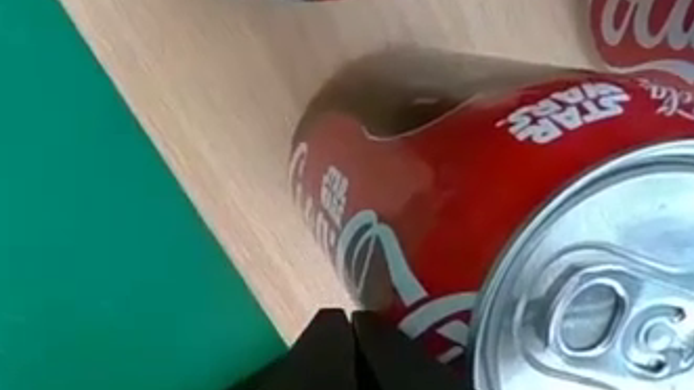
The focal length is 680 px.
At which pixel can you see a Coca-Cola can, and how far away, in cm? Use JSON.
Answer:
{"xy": [613, 315], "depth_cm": 10.2}

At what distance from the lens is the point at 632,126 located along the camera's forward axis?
0.322 feet

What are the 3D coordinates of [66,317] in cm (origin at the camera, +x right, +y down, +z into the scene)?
(-8.5, 3.7, 19.8)

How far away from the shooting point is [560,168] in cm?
9.5

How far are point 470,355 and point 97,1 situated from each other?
141mm

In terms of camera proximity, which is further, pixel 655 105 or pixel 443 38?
pixel 443 38

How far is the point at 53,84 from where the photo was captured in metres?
0.18

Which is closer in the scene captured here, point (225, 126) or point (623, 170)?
point (623, 170)

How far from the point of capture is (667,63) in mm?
170

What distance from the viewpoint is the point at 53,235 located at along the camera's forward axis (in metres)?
0.19

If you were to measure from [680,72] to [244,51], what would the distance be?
108 mm

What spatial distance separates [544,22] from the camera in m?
0.20

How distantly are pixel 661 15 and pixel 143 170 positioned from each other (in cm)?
13.9

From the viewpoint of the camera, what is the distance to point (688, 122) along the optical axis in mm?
100

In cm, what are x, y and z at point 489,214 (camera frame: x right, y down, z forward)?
(1.9, 0.3, 9.7)

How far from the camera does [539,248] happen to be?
9.5 centimetres

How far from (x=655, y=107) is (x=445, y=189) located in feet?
0.10

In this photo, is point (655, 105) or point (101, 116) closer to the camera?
point (655, 105)
